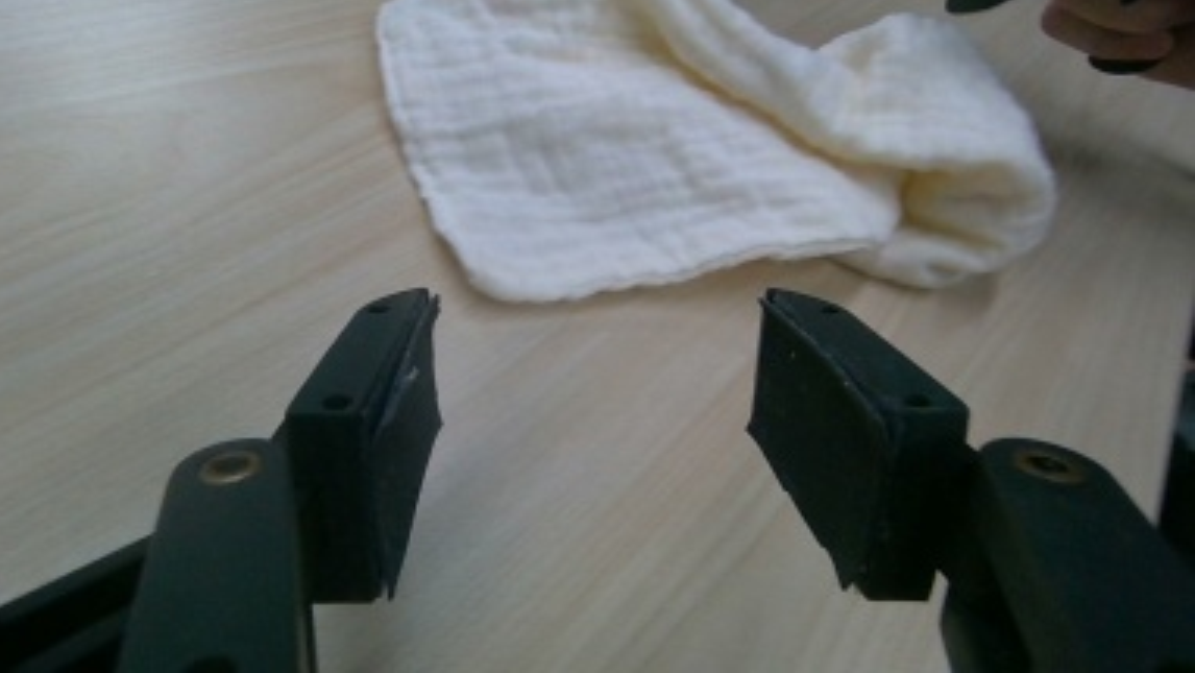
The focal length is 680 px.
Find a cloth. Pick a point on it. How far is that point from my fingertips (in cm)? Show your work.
Where the fingertips would meet: at (590, 342), depth: about 11.4 cm
Cloth: at (645, 148), depth: about 20.0 cm
Ahead = object depth - fingertip depth = 20.0 - 11.4 = 8.6 cm
Right of the fingertips: about 2.4 cm
Down from the fingertips: about -5.1 cm
Total distance = sqrt(ahead^2 + right^2 + down^2) = sqrt(8.6^2 + 2.4^2 + (-5.1)^2) = 10.3 cm
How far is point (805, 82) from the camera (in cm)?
20.0
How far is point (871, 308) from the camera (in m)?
0.21
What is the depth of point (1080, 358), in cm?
22.5
